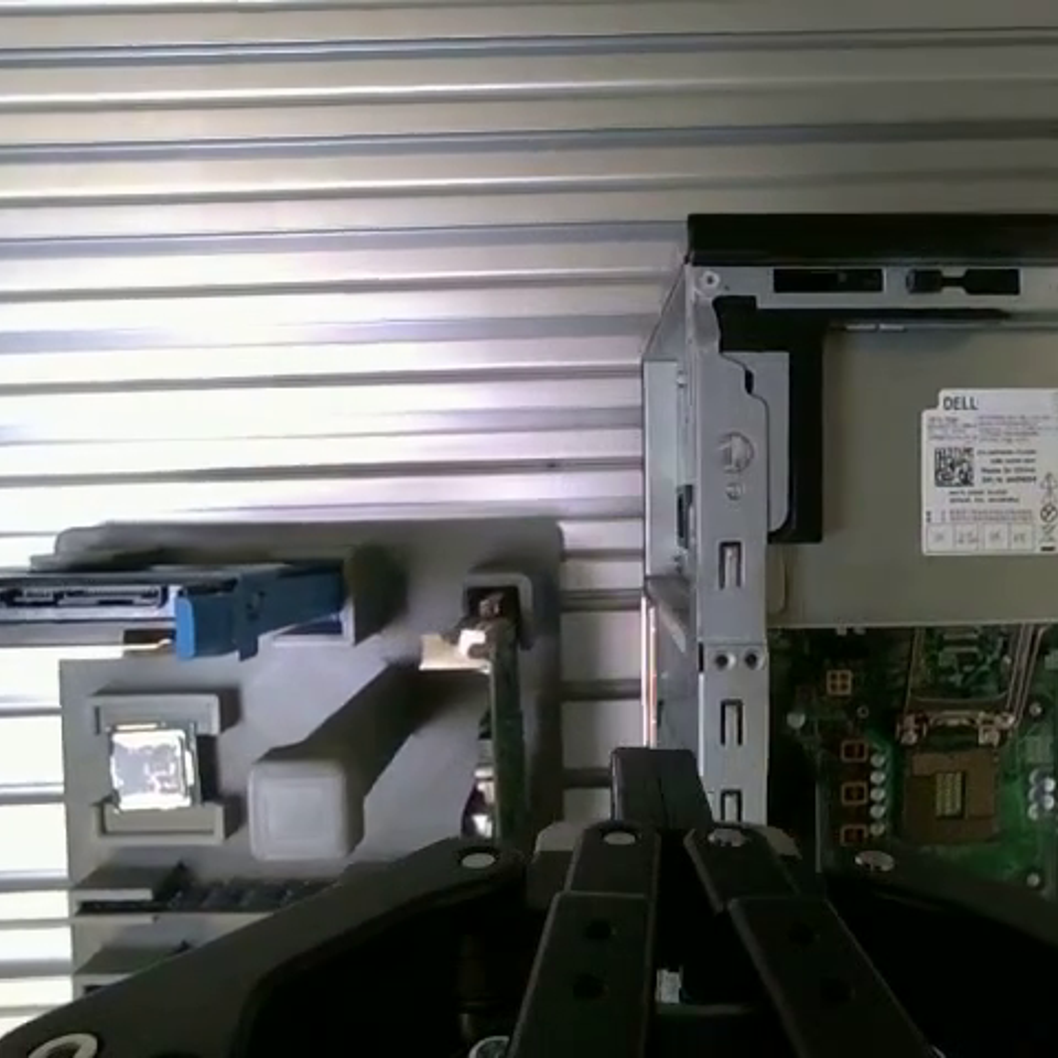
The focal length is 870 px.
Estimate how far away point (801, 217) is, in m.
0.209
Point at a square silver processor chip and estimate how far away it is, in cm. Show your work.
Location: (153, 754)
Edges: (150, 723), (157, 807)
Size in the image = sqrt((157 - 150)**2 + (807 - 723)**2) = 84 px
True size ~ 3.5 cm
Depth = focal length * true size / size in the image = 870 * 3.5 / 84 = 36.2 cm
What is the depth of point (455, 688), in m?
0.374
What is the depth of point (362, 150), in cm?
37.0
